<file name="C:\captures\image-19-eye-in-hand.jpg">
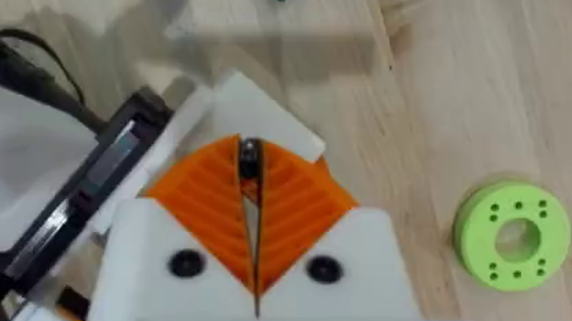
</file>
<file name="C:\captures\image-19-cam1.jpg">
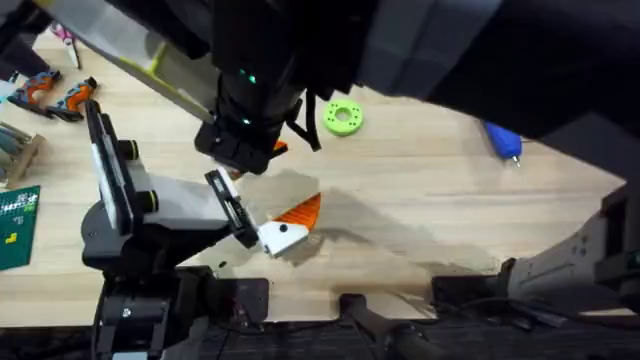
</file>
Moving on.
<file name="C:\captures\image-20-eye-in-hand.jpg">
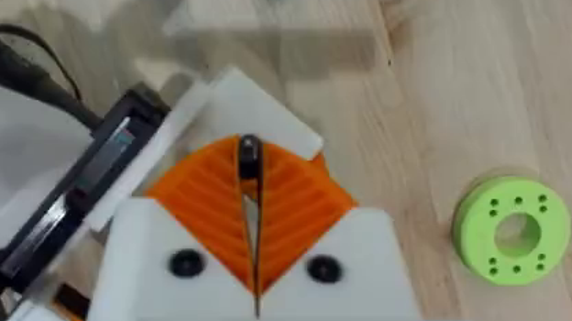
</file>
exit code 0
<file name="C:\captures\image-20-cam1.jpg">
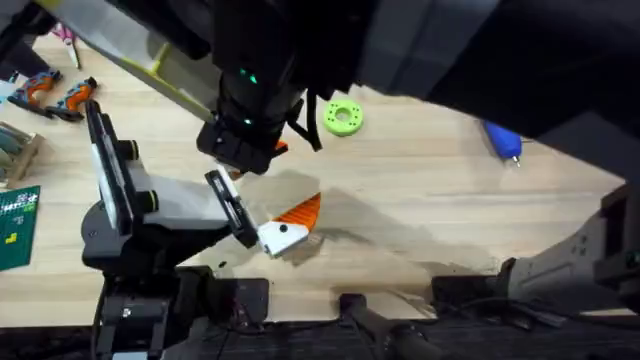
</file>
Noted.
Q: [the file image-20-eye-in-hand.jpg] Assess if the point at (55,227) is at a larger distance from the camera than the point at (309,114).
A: No.
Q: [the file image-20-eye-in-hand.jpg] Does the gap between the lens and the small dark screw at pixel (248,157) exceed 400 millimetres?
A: No.
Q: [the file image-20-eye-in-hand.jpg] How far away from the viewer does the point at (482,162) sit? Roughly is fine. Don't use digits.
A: Four hundred twenty millimetres.
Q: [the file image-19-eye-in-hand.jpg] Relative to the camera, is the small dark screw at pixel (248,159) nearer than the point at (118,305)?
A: No.
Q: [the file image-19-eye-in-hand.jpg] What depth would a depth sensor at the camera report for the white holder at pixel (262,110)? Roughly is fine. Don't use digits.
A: Two hundred eight millimetres.
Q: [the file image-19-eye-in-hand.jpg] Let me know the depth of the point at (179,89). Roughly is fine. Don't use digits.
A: Three hundred seventy-eight millimetres.
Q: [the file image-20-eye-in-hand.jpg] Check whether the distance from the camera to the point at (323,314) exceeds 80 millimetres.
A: Yes.
